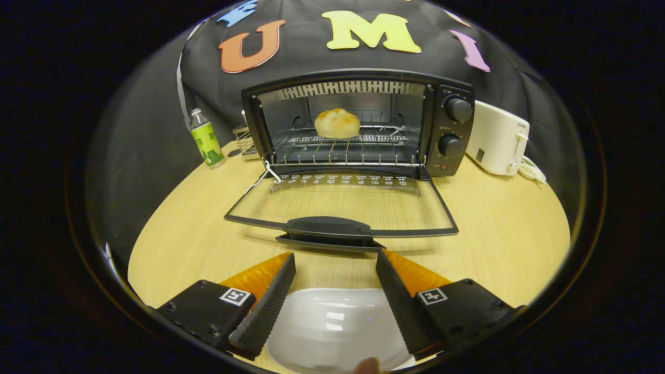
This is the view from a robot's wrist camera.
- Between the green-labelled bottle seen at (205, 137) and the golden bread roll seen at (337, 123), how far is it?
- about 35.3 cm
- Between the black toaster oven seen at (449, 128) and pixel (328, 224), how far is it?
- about 21.7 cm
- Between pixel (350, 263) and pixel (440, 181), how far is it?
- about 21.4 cm
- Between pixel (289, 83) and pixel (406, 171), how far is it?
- about 23.0 cm
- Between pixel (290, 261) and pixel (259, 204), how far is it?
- about 14.0 cm
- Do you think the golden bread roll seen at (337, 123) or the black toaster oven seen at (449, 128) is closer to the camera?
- the black toaster oven
